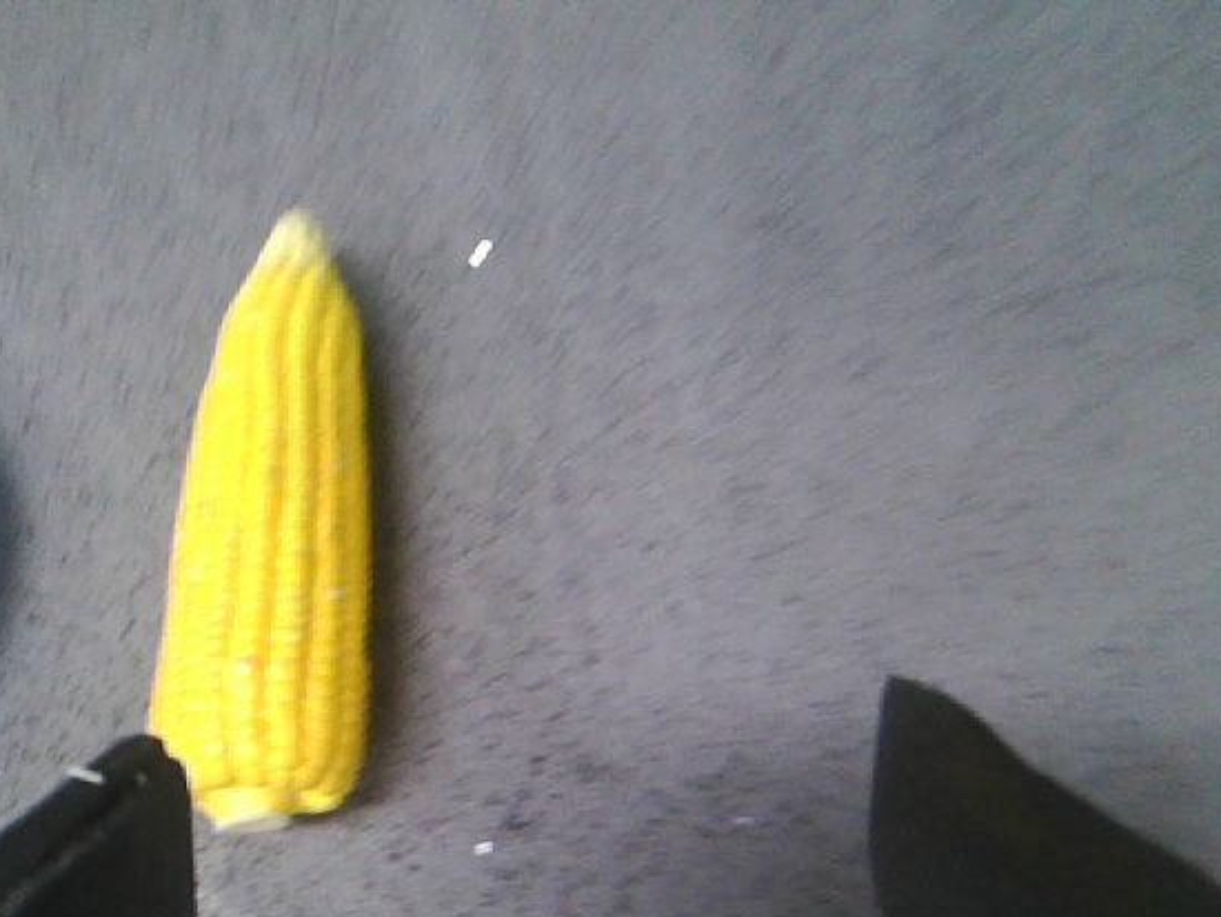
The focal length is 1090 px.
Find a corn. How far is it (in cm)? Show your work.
Location: (260, 687)
Edge pixels: (179, 515), (367, 527)
Apparent size = √((367 − 179)² + (527 − 515)²) = 188 px
Physical size ≈ 4.7 cm
Depth = focal length × physical size / apparent size = 1090 × 4.7 / 188 = 27.2 cm
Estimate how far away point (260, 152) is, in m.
0.40
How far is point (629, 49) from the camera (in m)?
0.40
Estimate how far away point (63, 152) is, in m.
0.41
